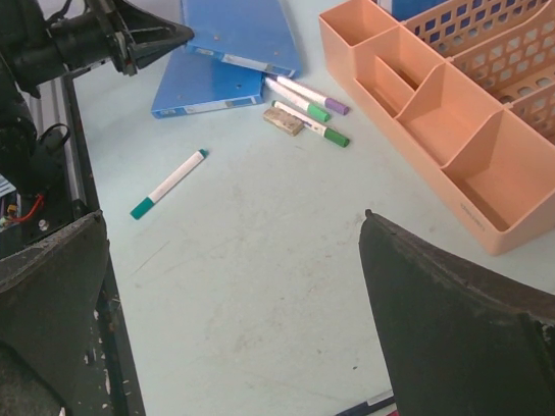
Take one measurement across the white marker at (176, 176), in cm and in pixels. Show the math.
True size ≈ 12.3 cm
Edge pixels: (133, 217), (205, 150)
Size in the image = √((205 − 133)² + (217 − 150)²) = 98 px
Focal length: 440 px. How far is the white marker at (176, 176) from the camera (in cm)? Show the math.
Depth = focal length × true size ÷ size in the image = 440 × 12.3 ÷ 98 = 55.2 cm
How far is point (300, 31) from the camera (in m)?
0.680
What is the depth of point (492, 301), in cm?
7.7
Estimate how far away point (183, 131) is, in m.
0.616
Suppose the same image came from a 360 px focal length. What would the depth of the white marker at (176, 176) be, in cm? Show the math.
Depth = focal length × true size ÷ size in the image = 360 × 12.3 ÷ 98 = 45.2 cm
